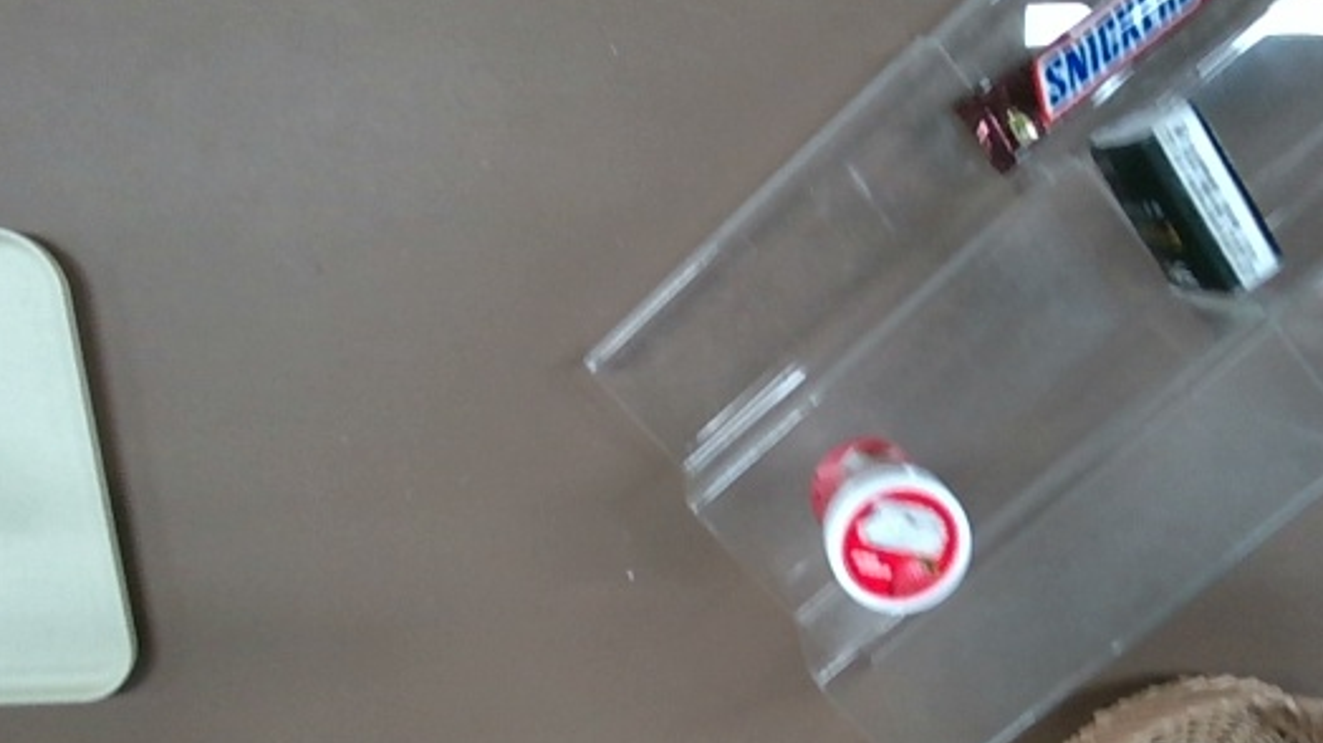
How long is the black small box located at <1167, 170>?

About 7.6 cm

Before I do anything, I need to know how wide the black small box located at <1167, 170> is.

About 4.3 cm

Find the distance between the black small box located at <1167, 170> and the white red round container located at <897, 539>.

About 17.4 cm

